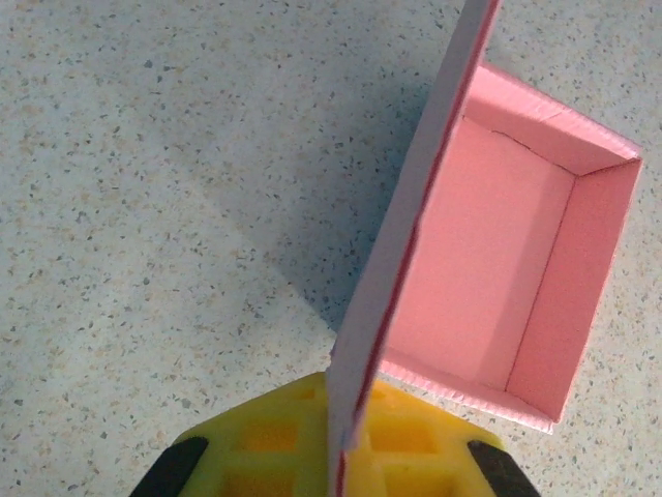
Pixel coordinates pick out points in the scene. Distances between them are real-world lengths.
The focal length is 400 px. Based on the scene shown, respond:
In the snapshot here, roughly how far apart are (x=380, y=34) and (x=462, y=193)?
10.3cm

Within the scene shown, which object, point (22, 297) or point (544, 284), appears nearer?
point (22, 297)

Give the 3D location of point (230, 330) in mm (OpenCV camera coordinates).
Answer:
(-51, 42, 203)

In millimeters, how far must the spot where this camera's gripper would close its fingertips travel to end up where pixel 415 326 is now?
134

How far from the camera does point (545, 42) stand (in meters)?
0.25

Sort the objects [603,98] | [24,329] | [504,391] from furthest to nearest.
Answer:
[603,98], [504,391], [24,329]

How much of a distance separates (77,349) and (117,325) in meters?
0.02

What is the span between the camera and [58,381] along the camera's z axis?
0.19m

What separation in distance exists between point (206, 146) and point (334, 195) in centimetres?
7.1

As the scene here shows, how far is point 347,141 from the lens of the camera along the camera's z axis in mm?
222

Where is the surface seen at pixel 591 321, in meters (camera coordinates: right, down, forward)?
(0.130, 0.037, 0.199)

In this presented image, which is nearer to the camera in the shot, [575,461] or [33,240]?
[33,240]

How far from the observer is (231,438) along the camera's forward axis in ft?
0.21

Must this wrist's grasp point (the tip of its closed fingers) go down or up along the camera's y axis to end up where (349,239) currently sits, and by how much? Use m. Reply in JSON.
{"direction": "up", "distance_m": 0.039}

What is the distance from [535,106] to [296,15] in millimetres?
137

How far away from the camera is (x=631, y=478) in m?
0.24

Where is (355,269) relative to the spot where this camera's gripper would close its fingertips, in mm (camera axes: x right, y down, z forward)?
(12, -23, 125)

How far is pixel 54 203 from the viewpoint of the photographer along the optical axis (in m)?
0.19

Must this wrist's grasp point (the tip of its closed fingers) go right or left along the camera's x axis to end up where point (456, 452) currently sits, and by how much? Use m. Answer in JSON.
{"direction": "right", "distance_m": 0.017}

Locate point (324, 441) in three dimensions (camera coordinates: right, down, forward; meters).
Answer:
(-0.001, 0.030, 0.063)

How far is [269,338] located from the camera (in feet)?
0.68

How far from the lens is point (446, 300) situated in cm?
22.4

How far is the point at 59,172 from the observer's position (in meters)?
0.19

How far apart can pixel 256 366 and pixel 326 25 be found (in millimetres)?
189

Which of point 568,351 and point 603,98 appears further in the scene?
point 603,98

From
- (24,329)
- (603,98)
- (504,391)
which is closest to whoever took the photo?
(24,329)

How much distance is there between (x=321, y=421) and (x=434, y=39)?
0.774 feet
